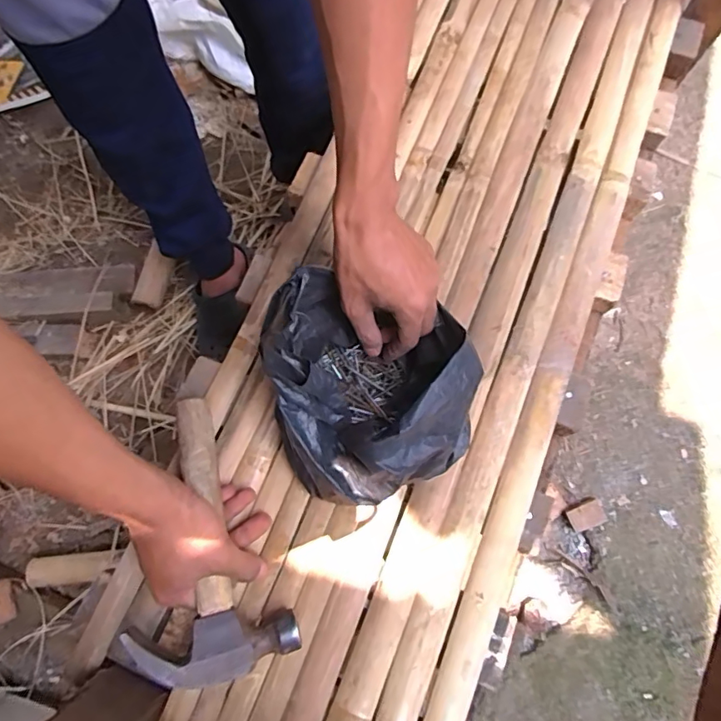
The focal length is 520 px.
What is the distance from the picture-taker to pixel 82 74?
0.565 meters

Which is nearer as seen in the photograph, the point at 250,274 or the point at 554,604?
the point at 250,274

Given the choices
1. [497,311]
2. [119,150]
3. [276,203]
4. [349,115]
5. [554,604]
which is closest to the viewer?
[349,115]

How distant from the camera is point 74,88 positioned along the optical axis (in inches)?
22.47

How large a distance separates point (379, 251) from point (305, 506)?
23.0 centimetres

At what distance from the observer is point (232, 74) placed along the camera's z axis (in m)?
1.116

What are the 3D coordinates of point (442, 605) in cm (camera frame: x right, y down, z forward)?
(6.8, 20.3, 42.7)

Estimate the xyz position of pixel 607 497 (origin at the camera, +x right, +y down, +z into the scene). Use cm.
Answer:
(43.3, 24.0, 90.3)

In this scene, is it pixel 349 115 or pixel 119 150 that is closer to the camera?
pixel 349 115

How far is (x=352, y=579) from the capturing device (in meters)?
0.436

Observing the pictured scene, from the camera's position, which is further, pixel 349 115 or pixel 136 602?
pixel 136 602

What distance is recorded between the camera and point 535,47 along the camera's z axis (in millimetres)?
583

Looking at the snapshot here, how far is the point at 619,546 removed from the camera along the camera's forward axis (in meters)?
0.883

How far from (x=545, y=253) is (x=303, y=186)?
0.259 meters

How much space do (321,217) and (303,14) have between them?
224mm

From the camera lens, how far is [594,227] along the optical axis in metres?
0.521

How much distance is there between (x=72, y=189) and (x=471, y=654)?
1.160 meters

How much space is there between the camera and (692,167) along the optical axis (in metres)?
1.057

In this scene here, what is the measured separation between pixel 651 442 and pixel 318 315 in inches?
29.85

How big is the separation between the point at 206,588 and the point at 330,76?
38.3cm

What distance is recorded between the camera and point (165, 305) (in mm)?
972

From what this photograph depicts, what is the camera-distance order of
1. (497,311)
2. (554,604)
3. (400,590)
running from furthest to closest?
(554,604) → (497,311) → (400,590)

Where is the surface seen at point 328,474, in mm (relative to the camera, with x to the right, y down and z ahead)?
(-26, 92, 412)
